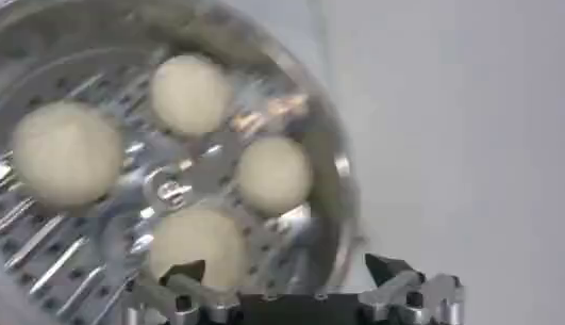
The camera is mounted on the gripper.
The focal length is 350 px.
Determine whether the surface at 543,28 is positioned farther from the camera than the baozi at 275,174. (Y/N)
Y
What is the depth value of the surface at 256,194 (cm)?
around 33.0 cm
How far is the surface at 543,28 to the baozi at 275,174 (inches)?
around 13.0 in
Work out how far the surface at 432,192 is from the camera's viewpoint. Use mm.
around 478 mm
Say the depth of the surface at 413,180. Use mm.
around 508 mm
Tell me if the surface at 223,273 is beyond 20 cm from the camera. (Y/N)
Y
